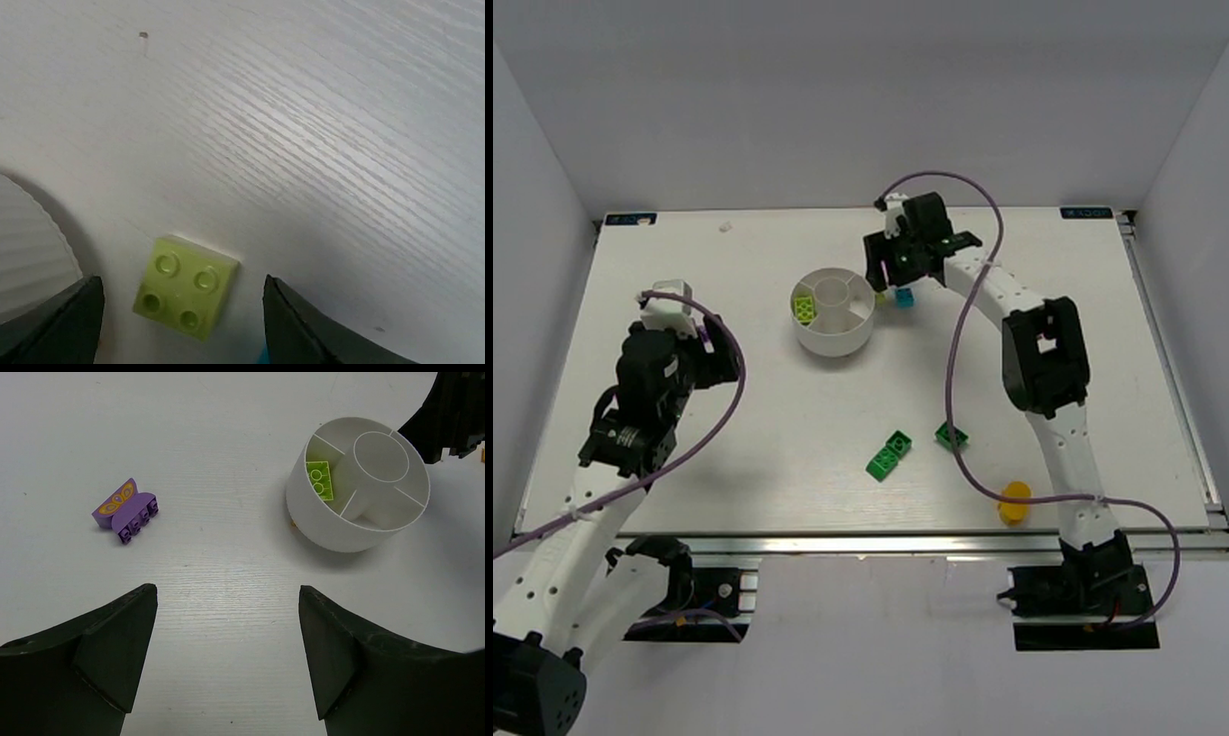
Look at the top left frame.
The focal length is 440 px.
* **the square lime four-stud brick at x=186, y=286_width (centimeters):** 3.4
* **the white table at x=346, y=131 → the square lime four-stud brick at x=186, y=286 length (centimeters):** 8.6
